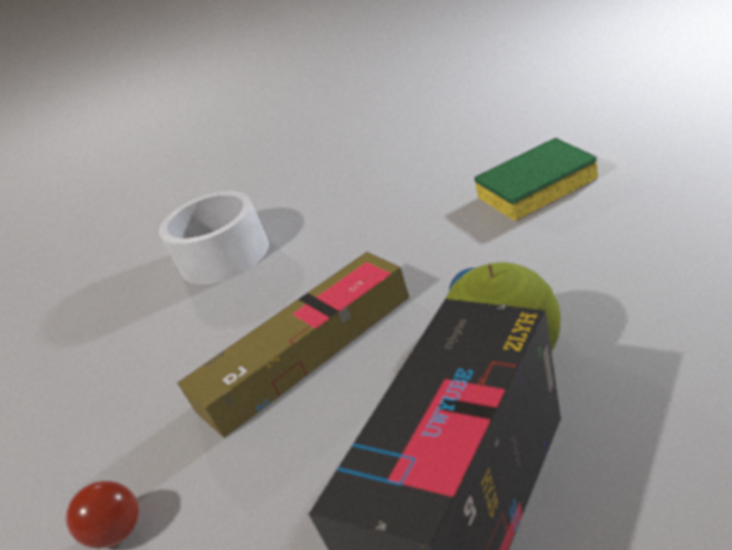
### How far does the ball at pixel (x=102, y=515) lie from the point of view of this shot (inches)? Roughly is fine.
18 in.

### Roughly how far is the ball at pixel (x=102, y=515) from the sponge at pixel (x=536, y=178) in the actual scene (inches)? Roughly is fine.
18 in

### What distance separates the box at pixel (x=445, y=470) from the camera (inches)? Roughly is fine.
13 in or so.

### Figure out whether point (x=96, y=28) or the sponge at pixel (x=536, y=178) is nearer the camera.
The sponge at pixel (x=536, y=178) is nearer the lens.

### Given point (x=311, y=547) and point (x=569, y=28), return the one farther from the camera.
I'd go with point (x=569, y=28).

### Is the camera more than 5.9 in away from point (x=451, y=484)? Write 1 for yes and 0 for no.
1

